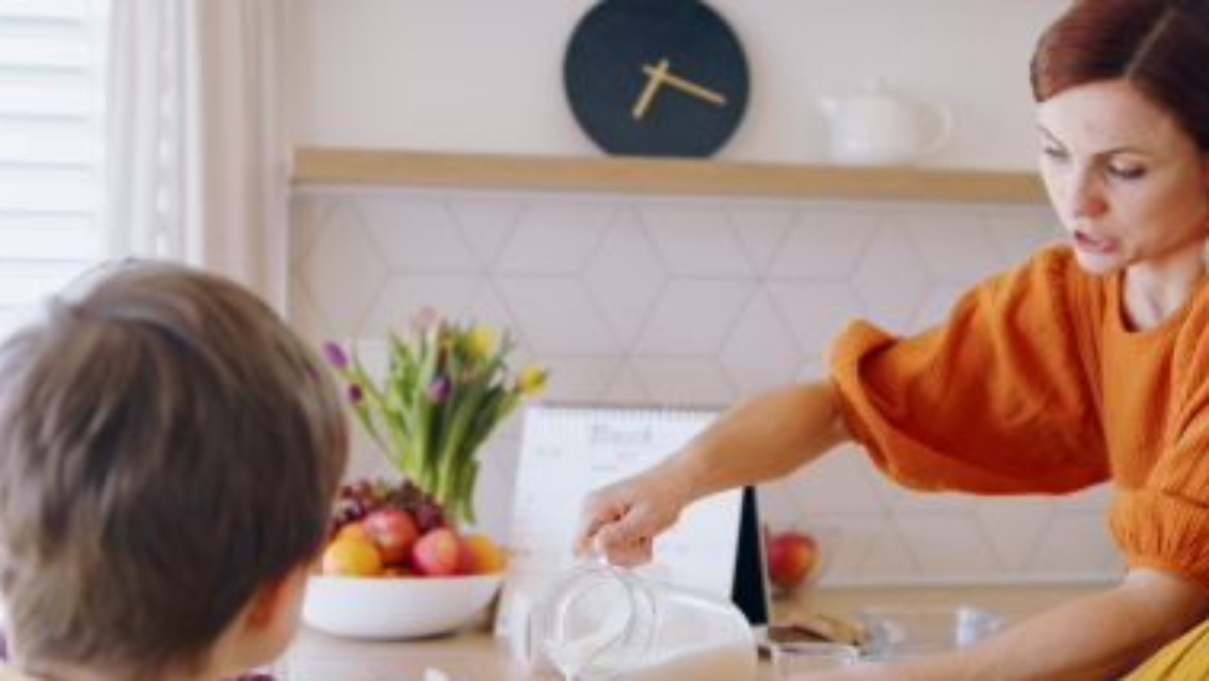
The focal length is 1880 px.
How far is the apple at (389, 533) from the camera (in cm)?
252.7
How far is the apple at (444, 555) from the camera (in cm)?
250.4
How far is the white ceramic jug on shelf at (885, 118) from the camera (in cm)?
303.3
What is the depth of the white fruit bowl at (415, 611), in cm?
247.5
